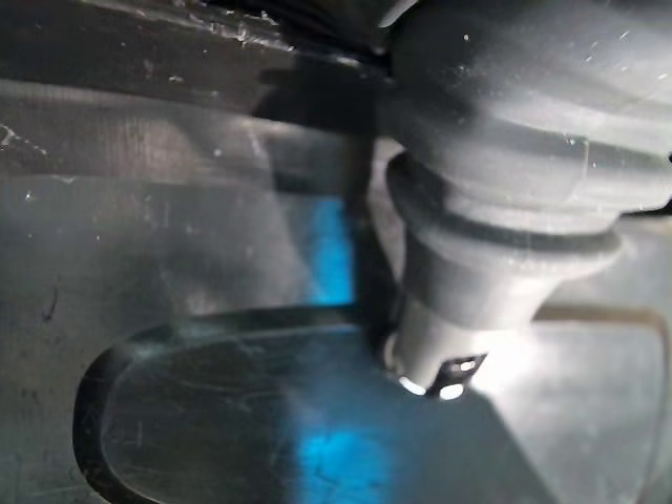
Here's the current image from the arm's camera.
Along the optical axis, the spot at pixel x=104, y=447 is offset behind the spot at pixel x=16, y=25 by 5 cm.
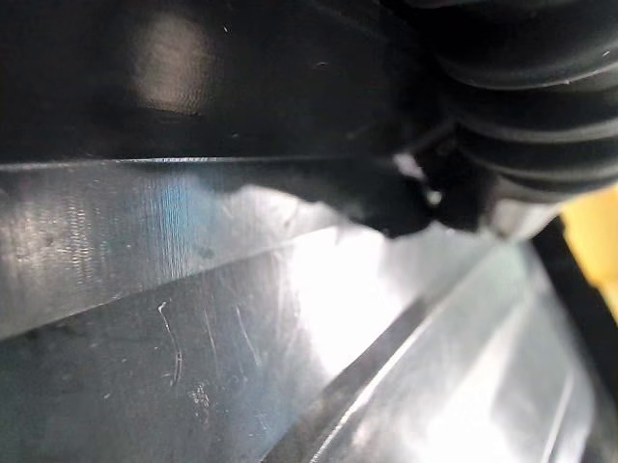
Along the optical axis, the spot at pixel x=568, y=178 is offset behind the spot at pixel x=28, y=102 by 2 cm.
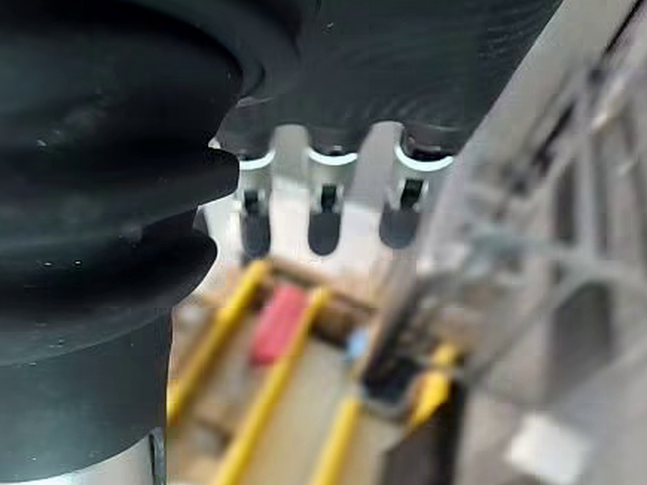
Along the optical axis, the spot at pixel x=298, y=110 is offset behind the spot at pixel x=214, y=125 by 4 cm.
